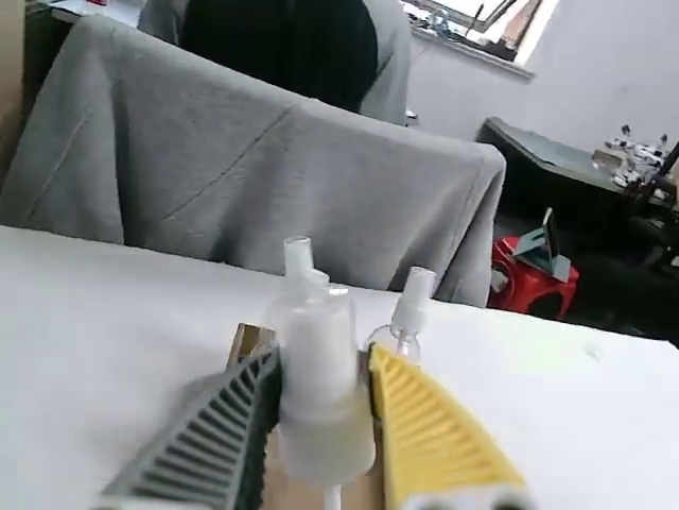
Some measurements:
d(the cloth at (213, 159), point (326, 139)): 10.8cm
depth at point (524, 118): 253.4cm
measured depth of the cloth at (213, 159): 45.2cm
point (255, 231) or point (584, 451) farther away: point (255, 231)
